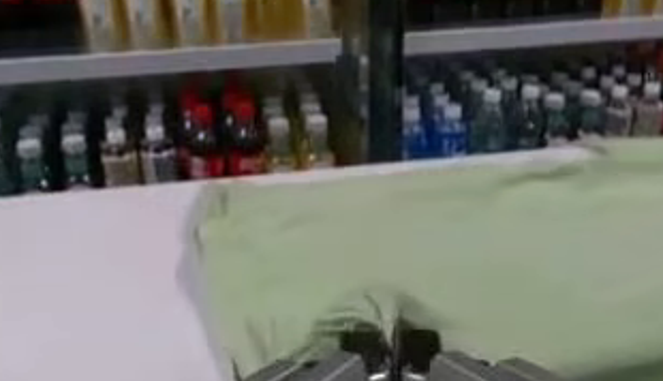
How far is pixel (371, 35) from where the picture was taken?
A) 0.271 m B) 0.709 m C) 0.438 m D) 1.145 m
D
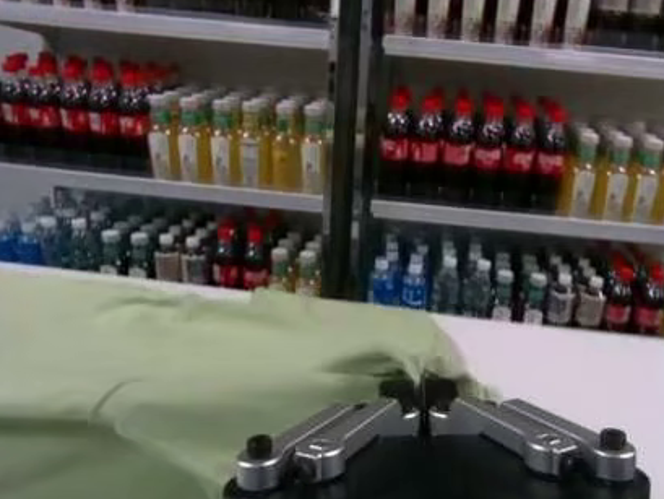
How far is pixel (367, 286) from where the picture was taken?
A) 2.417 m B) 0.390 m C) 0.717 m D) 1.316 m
D
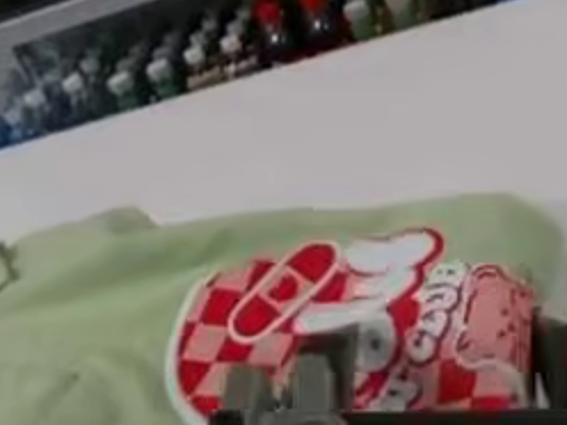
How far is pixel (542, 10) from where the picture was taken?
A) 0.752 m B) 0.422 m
B
